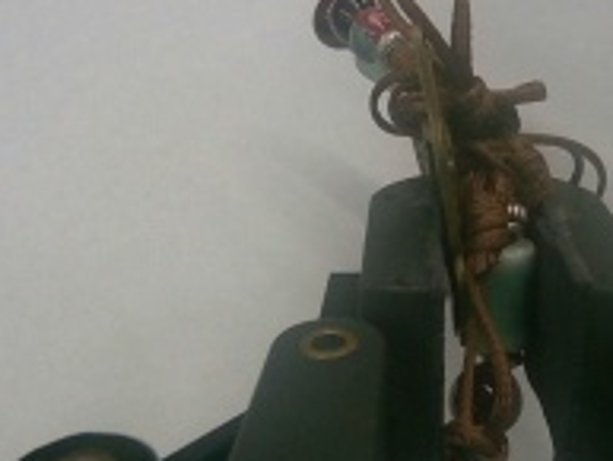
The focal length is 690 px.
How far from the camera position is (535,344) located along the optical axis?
0.090 metres

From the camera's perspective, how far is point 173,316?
0.155m

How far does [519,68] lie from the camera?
0.553 ft

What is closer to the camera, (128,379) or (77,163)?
(128,379)

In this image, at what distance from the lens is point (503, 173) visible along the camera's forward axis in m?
0.098

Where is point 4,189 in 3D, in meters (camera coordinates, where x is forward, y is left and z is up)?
(0.188, 0.073, 0.010)

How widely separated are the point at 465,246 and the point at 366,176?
0.071 m

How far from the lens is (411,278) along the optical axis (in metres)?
0.080

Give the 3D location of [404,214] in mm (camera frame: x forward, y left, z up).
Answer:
(97, -14, 2)

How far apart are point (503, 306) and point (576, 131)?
8.0cm

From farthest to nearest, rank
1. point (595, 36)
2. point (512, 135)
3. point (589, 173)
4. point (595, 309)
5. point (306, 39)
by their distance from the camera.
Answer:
1. point (306, 39)
2. point (595, 36)
3. point (589, 173)
4. point (512, 135)
5. point (595, 309)

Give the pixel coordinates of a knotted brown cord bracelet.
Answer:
[458, 160]

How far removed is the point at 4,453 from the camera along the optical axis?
0.148 meters

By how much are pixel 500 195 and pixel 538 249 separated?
0.011 m

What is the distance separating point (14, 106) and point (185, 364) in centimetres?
9.8

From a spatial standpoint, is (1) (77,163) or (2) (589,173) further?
(1) (77,163)

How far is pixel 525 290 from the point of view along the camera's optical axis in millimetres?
91

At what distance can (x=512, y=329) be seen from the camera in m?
0.092
